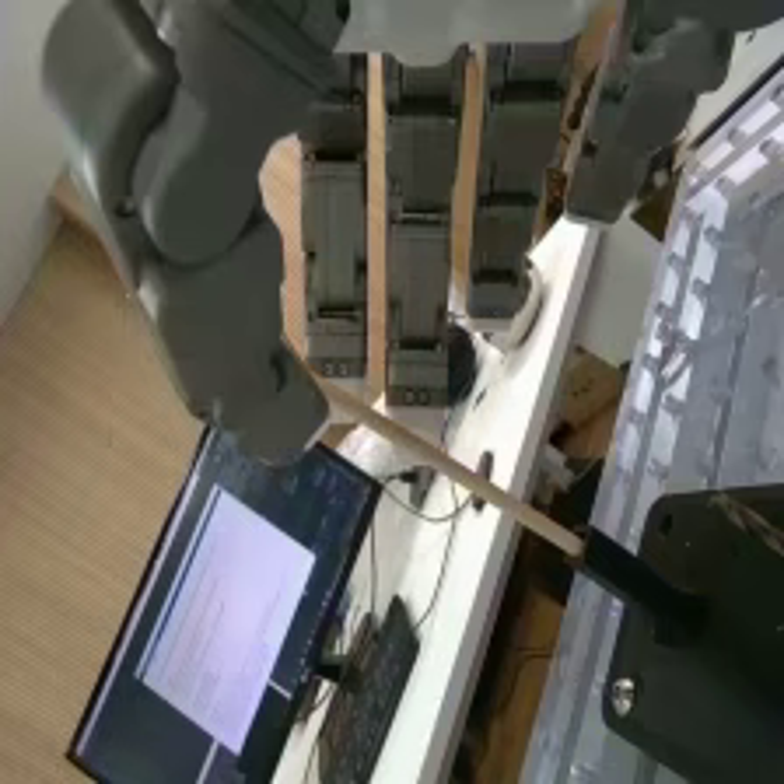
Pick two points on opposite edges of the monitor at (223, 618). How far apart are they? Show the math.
True size ≈ 32.3 cm
Edge pixels: (142, 584), (316, 657)
Size in the image = √((316 - 142)² + (657 - 584)²) = 189 px
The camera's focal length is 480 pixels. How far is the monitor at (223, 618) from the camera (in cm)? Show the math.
Depth = focal length · true size / size in the image = 480 · 32.3 / 189 = 82.0 cm
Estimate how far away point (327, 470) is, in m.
0.865
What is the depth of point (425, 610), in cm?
65.3
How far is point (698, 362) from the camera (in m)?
0.223
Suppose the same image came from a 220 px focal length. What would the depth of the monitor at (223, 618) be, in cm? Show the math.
Depth = focal length · true size / size in the image = 220 · 32.3 / 189 = 37.6 cm
